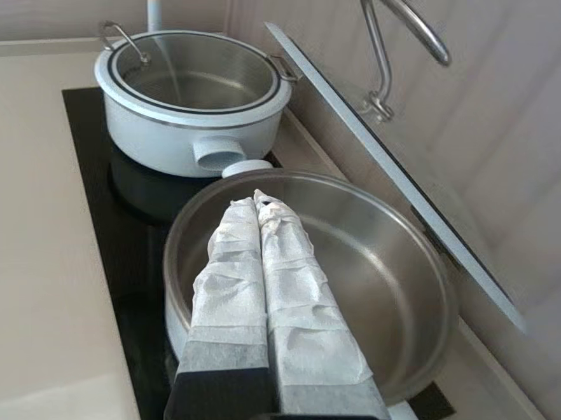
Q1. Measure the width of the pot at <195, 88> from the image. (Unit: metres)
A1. It's about 0.295m across.

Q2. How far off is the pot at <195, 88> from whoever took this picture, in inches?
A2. The camera is 33.6in from the pot at <195, 88>.

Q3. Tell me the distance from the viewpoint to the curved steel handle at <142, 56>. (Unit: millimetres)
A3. I'd estimate 740mm.

